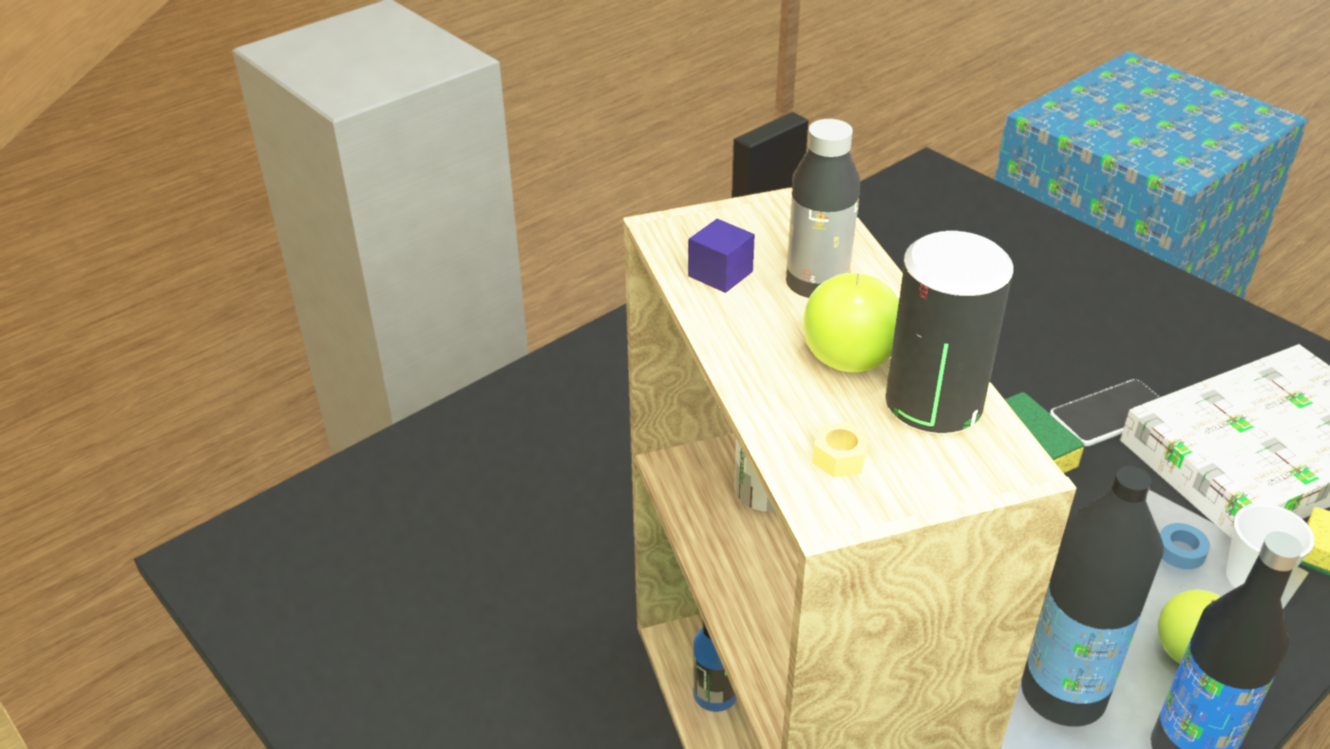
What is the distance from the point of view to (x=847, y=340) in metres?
0.84

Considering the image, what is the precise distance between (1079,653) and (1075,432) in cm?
45.9

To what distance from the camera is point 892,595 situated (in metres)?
0.80

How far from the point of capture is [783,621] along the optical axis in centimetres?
103.8

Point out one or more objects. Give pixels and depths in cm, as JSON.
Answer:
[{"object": "bottle", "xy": [1093, 603], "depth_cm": 115.3}]

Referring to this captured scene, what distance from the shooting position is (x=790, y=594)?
1060 mm

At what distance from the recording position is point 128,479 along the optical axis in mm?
2658

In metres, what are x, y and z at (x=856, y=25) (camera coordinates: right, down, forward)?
(0.666, -1.215, 4.352)

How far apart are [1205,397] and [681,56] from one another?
2887 mm

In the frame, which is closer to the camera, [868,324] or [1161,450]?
[868,324]

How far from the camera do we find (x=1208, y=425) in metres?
1.54

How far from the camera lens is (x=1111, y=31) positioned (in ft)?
14.10

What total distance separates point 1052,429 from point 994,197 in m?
0.61

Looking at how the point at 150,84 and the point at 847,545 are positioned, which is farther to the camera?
the point at 150,84

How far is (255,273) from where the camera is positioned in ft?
10.61

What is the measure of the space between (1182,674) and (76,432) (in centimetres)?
240.5

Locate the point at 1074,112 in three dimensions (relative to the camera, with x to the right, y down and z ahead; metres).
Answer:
(0.814, -0.520, 2.484)

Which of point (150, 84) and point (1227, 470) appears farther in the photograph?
point (150, 84)
